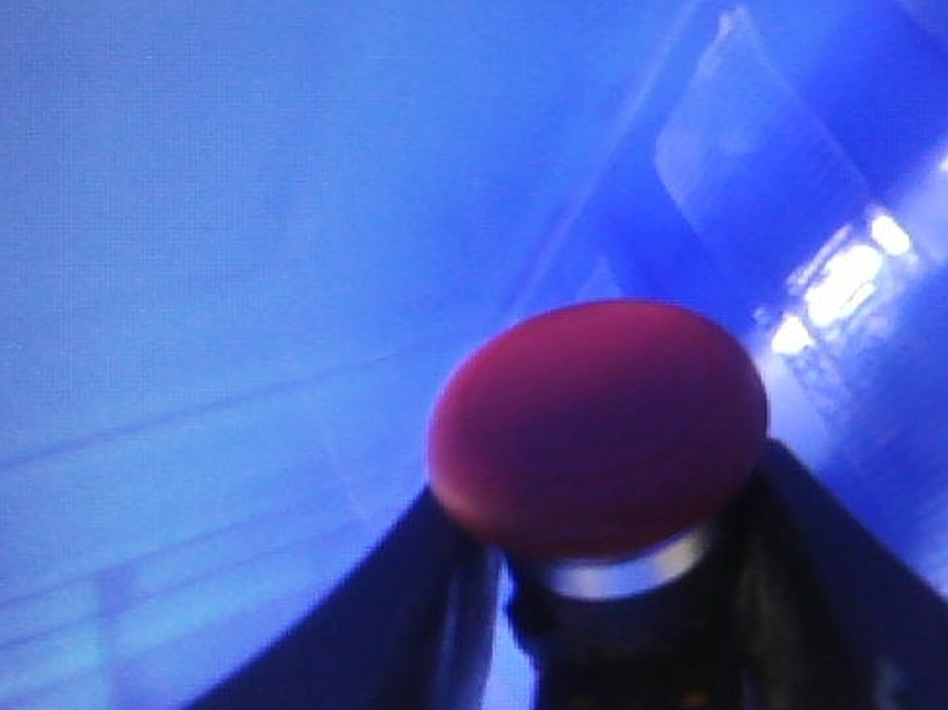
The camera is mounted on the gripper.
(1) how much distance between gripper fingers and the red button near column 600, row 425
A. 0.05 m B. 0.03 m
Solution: B
